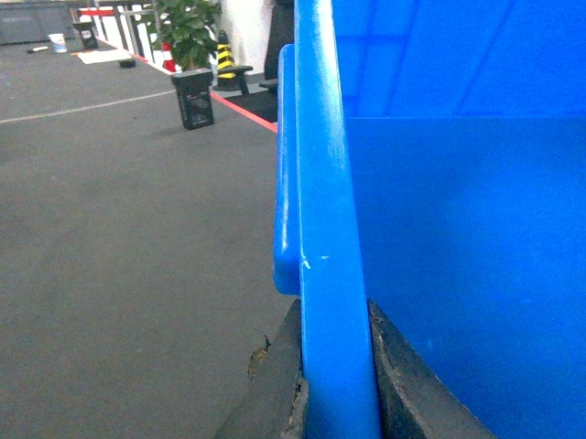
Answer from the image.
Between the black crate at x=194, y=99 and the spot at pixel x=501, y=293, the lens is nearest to the spot at pixel x=501, y=293.
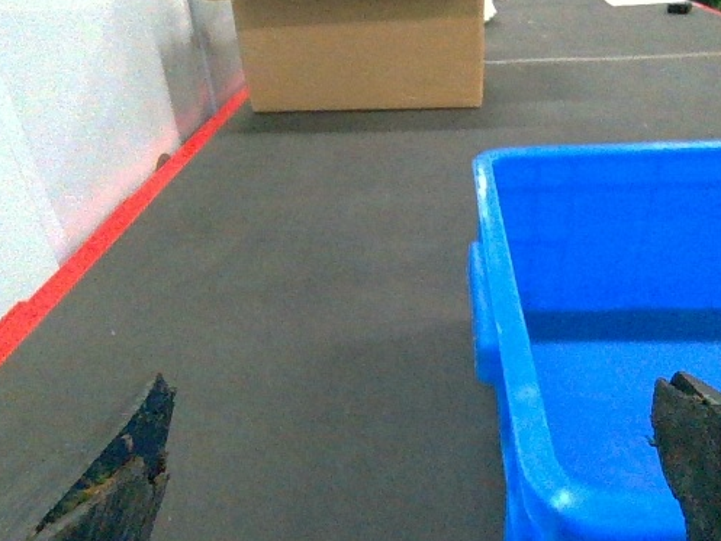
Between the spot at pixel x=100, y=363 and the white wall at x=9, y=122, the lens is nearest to the spot at pixel x=100, y=363.
